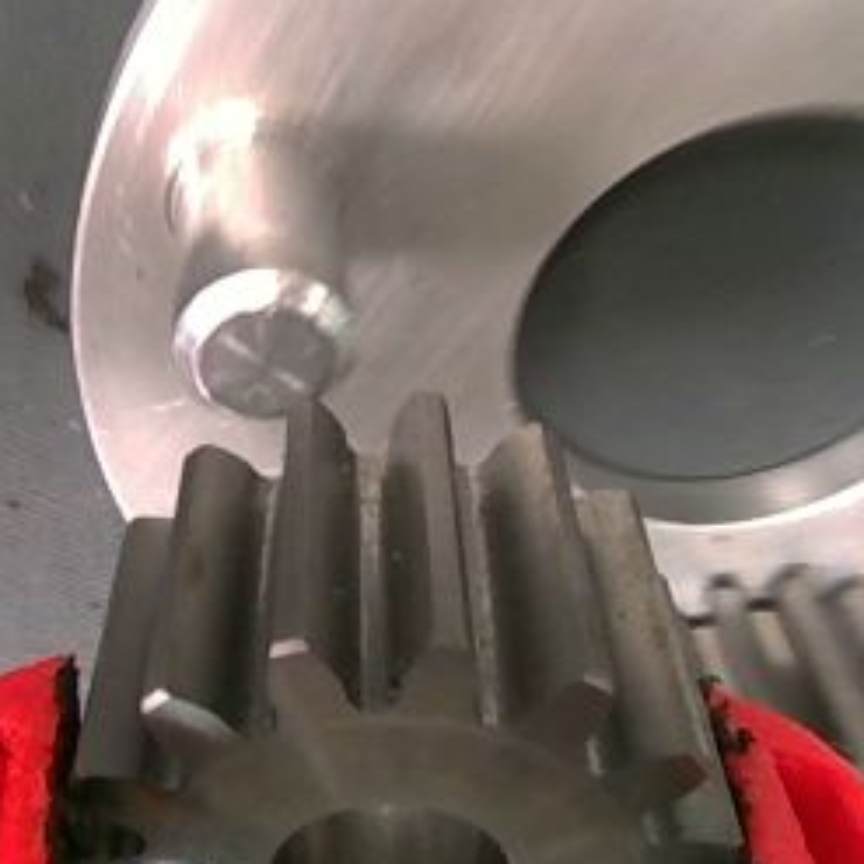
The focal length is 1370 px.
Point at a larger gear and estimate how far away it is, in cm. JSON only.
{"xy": [397, 771], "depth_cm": 7.9}
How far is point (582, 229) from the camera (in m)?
0.136
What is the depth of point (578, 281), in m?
0.140
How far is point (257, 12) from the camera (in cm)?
11.9
